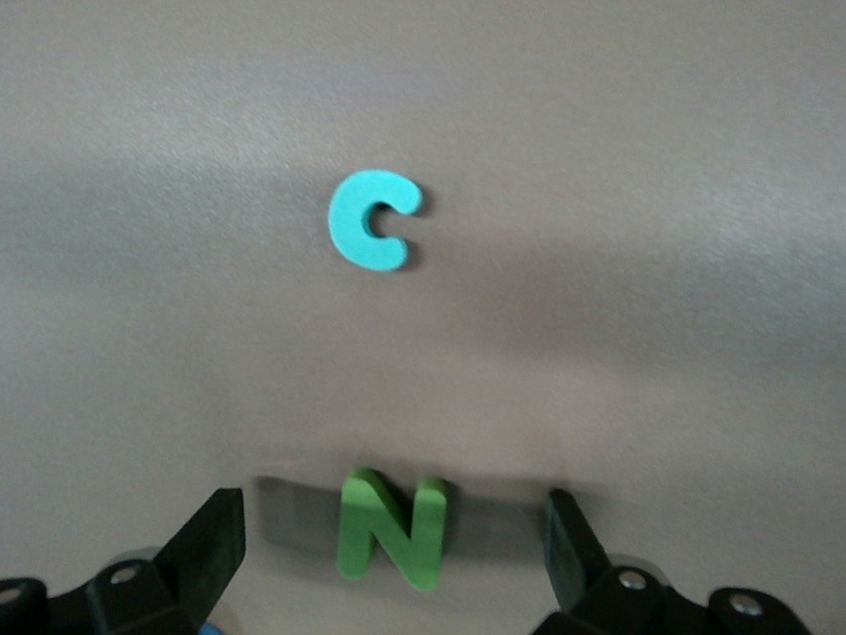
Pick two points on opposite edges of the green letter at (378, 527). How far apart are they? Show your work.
True span: about 2.9 cm
Edges: (340, 522), (443, 536)
Span in pixels = sqrt((443 - 340)^2 + (536 - 522)^2) = 104 px
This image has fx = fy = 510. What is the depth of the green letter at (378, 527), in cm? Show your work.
Depth = focal length * true span / span in pixels = 510 * 2.9 / 104 = 14.2 cm
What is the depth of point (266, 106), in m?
0.134
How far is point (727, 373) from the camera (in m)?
0.133
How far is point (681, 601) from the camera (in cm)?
10.5
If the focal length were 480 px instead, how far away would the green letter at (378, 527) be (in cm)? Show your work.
Depth = focal length * true span / span in pixels = 480 * 2.9 / 104 = 13.4 cm
